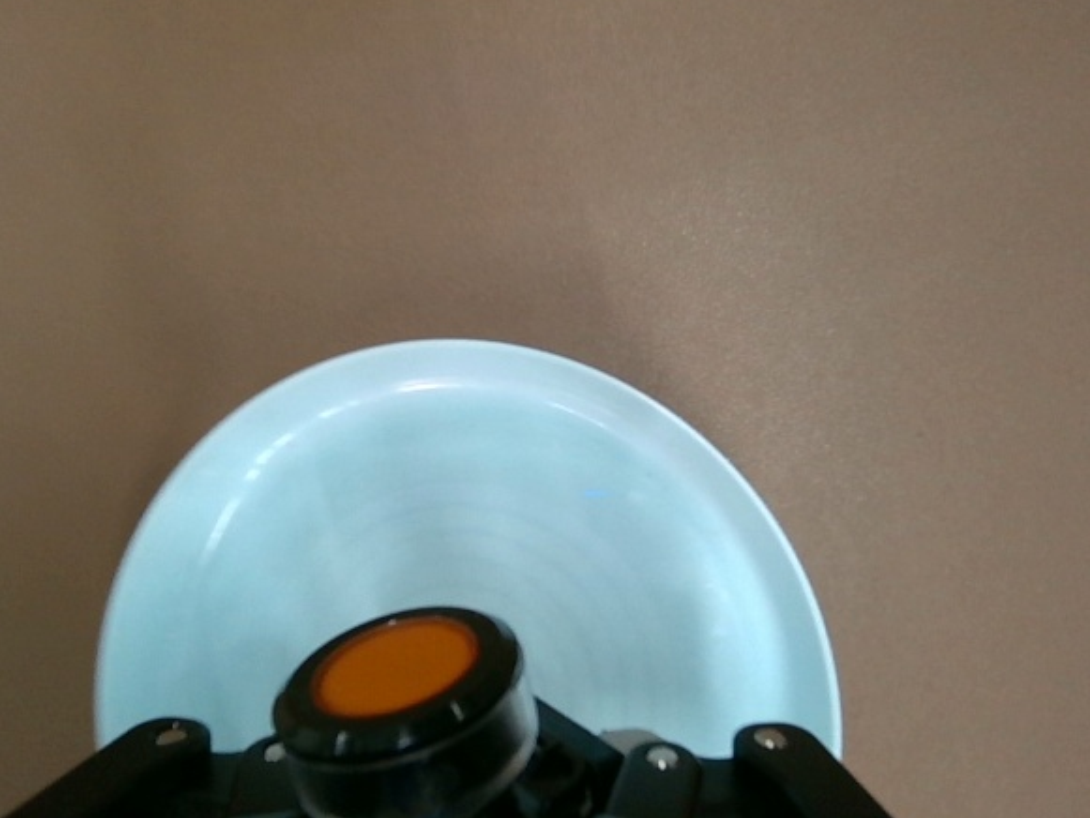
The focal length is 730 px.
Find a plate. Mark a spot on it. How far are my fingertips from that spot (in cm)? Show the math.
Where the fingertips would meet: pixel (482, 697), depth ≈ 16.4 cm
Plate: pixel (494, 477), depth ≈ 18.9 cm
Forward = object depth - fingertip depth = 18.9 - 16.4 = 2.5 cm
Right of the fingertips ≈ 0.2 cm
Down from the fingertips ≈ -4.8 cm
Straight-line distance = sqrt(forward^2 + right^2 + down^2) = sqrt(2.5^2 + 0.2^2 + (-4.8)^2) = 5.4 cm
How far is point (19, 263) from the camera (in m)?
0.214
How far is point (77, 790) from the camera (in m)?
0.095
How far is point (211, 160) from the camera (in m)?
0.206
